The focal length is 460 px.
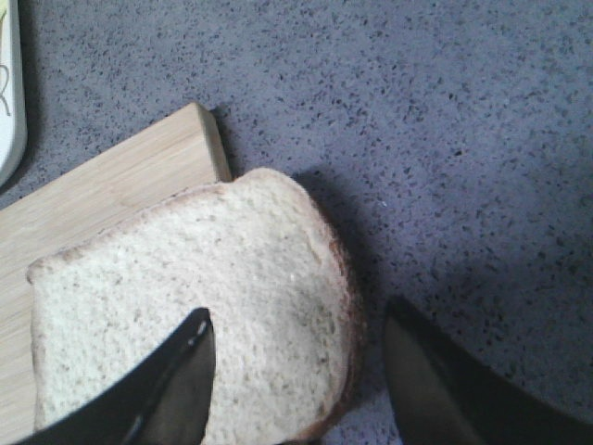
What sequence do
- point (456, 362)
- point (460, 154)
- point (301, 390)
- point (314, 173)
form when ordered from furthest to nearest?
point (314, 173), point (460, 154), point (301, 390), point (456, 362)

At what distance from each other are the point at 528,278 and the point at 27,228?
23.9cm

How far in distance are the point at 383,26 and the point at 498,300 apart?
134mm

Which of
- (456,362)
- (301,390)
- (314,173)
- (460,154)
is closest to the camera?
(456,362)

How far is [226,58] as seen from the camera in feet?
0.82

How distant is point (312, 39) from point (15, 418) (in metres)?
0.23

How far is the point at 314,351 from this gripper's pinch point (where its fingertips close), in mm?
35

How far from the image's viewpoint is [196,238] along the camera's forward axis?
17.9 cm

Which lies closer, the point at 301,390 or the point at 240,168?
the point at 301,390

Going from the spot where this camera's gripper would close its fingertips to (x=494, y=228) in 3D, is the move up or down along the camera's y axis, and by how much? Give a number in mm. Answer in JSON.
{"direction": "up", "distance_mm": 26}

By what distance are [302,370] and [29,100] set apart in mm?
271

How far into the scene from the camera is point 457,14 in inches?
8.01

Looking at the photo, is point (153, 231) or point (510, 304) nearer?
point (510, 304)

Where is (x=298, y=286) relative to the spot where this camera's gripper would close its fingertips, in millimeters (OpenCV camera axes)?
(-1, -6, 41)

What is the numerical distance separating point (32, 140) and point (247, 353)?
22.3 cm

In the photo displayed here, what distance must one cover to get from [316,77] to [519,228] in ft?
0.38

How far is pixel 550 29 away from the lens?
185 mm

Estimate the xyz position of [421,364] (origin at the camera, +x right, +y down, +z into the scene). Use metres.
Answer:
(0.024, 0.028, 0.086)

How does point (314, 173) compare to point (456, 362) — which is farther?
point (314, 173)

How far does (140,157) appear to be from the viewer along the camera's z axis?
0.23 metres

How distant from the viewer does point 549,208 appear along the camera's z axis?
0.17 metres

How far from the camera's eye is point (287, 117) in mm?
222

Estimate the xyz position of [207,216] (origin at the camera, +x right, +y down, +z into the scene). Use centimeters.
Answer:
(-3.4, 0.2, 18.1)

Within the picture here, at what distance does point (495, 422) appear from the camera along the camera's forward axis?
63 mm

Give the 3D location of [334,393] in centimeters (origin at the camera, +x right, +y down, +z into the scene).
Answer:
(1.3, 5.6, 14.2)

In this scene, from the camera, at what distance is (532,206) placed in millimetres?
167

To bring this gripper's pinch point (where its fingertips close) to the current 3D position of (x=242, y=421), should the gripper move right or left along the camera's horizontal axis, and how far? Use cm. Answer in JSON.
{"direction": "left", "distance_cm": 2.0}
